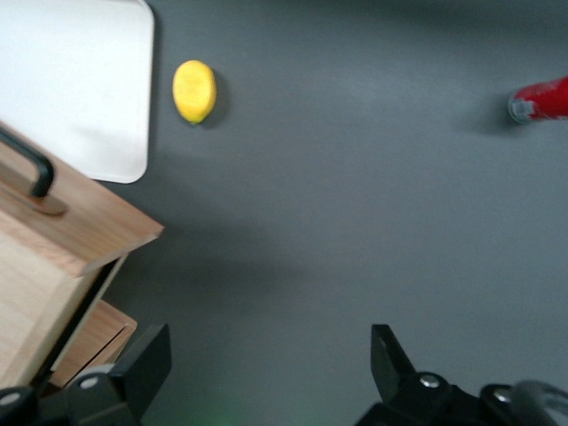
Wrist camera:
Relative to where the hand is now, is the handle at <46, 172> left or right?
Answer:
left
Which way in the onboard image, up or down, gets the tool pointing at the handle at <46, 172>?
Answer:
up
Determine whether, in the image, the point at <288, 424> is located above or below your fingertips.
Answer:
below
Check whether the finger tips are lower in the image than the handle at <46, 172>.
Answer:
yes
